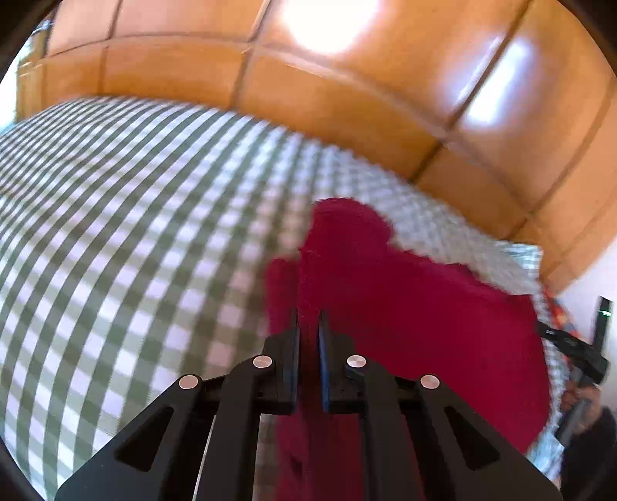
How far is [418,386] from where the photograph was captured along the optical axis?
6.2 cm

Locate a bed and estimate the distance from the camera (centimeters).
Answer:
[116, 232], 18.0 centimeters

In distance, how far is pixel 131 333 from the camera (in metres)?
0.138

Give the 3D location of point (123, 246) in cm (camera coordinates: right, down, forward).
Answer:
(-17.0, -1.3, 17.5)

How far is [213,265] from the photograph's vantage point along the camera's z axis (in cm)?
20.3

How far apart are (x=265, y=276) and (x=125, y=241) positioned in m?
0.143

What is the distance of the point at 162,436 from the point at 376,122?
53.3 cm

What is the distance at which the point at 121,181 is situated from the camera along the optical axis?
8.46 inches

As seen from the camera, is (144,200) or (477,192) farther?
(477,192)

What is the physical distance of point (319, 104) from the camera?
399 millimetres

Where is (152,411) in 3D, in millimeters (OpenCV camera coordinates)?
(-44, 44, 48)

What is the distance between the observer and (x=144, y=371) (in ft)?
0.411

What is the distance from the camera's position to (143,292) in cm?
16.1

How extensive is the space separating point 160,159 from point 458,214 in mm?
671

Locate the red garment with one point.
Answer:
(423, 327)

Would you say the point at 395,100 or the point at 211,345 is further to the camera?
the point at 395,100

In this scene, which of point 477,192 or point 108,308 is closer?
point 108,308

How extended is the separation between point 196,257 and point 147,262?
0.152ft

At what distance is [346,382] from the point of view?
0.072 m
